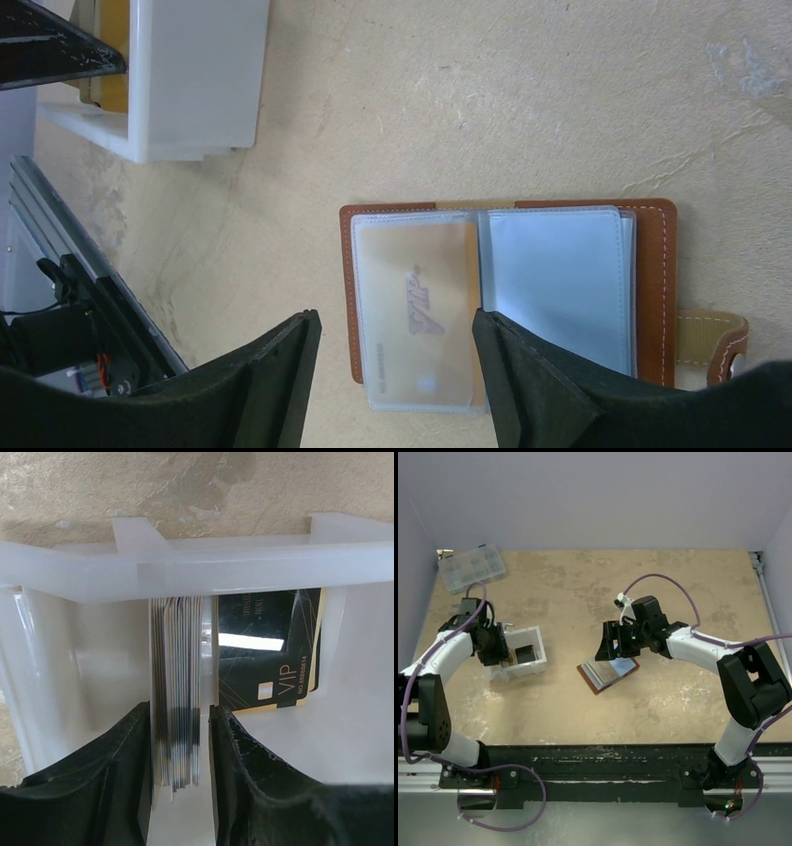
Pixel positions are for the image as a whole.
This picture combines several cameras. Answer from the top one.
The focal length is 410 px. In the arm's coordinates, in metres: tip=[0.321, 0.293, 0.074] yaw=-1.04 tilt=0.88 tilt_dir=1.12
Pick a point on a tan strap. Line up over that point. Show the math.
Tan strap: at (715, 341)
Going straight down, the gripper lands at: (449, 279)
Gap right in the picture ≈ 0.098 m
Gap up in the picture ≈ -0.012 m
Picture right, in the arm's axes = (cos(yaw), sin(yaw)) = (cos(-1.04), sin(-1.04)) = (0.506, -0.862)
Picture up, in the arm's axes = (-sin(yaw), cos(yaw)) = (0.862, 0.506)
Move = gap right × picture right + gap up × picture up = 0.098 × (0.506, -0.862) + (-0.012) × (0.862, 0.506) = (0.039, -0.091) m
New position = tip + move = (0.321, 0.293) + (0.039, -0.091) = (0.360, 0.202) m
Distance to move = √(0.039² + (-0.091)²) = 0.099 m
Lined up already (within 0.02 m)? 0.099 ≥ 0.02, so no
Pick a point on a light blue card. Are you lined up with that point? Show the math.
Light blue card: at (556, 284)
Going straight down, the gripper lands at: (449, 279)
Gap right in the picture ≈ 0.045 m
Gap up in the picture ≈ 0.002 m
Picture right, in the arm's axes = (cos(yaw), sin(yaw)) = (cos(-1.04), sin(-1.04)) = (0.506, -0.862)
Picture up, in the arm's axes = (-sin(yaw), cos(yaw)) = (0.862, 0.506)
Move = gap right × picture right + gap up × picture up = 0.045 × (0.506, -0.862) + 0.002 × (0.862, 0.506) = (0.024, -0.038) m
New position = tip + move = (0.321, 0.293) + (0.024, -0.038) = (0.345, 0.255) m
Distance to move = √(0.024² + (-0.038)²) = 0.045 m
Lined up (within 0.02 m)? 0.045 ≥ 0.02, so no
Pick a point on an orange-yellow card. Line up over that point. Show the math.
Orange-yellow card: at (416, 299)
Going straight down, the gripper lands at: (449, 279)
Gap right in the picture ≈ -0.014 m
Gap up in the picture ≈ -0.010 m
Picture right, in the arm's axes = (cos(yaw), sin(yaw)) = (cos(-1.04), sin(-1.04)) = (0.506, -0.862)
Picture up, in the arm's axes = (-sin(yaw), cos(yaw)) = (0.862, 0.506)
Move = gap right × picture right + gap up × picture up = -0.014 × (0.506, -0.862) + (-0.010) × (0.862, 0.506) = (-0.016, 0.007) m
New position = tip + move = (0.321, 0.293) + (-0.016, 0.007) = (0.305, 0.300) m
Distance to move = √((-0.016)² + 0.007²) = 0.017 m
Lined up already (within 0.02 m)? 0.017 < 0.02, so yes
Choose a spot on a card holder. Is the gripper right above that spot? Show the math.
Card holder: at (656, 280)
Going straight down, the gripper lands at: (449, 279)
Gap right in the picture ≈ 0.079 m
Gap up in the picture ≈ 0.008 m
Picture right, in the arm's axes = (cos(yaw), sin(yaw)) = (cos(-1.04), sin(-1.04)) = (0.506, -0.862)
Picture up, in the arm's axes = (-sin(yaw), cos(yaw)) = (0.862, 0.506)
Move = gap right × picture right + gap up × picture up = 0.079 × (0.506, -0.862) + 0.008 × (0.862, 0.506) = (0.047, -0.064) m
New position = tip + move = (0.321, 0.293) + (0.047, -0.064) = (0.368, 0.229) m
Distance to move = √(0.047² + (-0.064)²) = 0.079 m
Lined up (within 0.02 m)? 0.079 ≥ 0.02, so no
